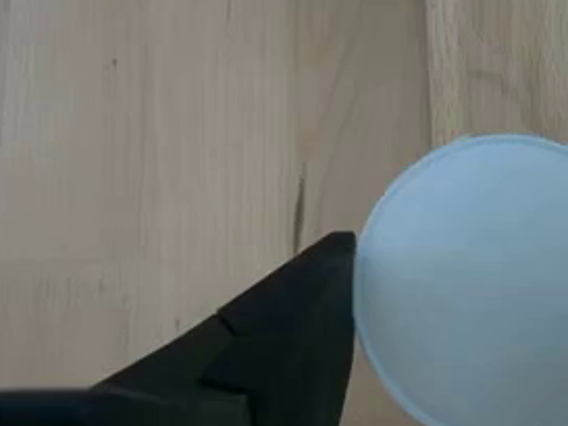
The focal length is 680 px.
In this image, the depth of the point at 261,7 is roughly 233 mm.
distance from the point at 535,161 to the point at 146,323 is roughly 161 mm
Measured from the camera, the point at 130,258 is 233 mm away.
